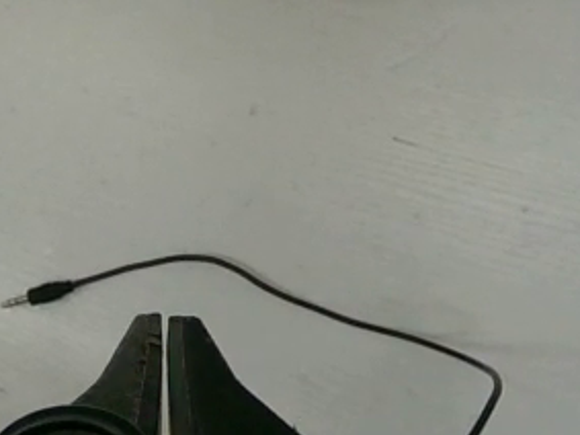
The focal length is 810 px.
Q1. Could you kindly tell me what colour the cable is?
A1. The cable is black.

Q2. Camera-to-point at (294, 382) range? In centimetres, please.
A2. 33.0 centimeters

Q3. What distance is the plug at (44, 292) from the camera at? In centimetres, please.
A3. 34.4 centimeters

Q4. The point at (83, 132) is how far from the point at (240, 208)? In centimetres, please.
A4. 7.8 centimeters

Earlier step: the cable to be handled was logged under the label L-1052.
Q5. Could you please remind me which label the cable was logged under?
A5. The cable was logged under the label L-1052.

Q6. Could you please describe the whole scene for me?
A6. A thin dark cable with a metal-tipped audio-style connector curves across a pale, lightly marked surface. The dark jaws of the gripper reach in from the bottom edge, held close together. The rest of the surface is mostly bare.

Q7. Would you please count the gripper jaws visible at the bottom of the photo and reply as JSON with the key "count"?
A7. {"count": 2}

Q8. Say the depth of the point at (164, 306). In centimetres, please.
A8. 33.8 centimeters

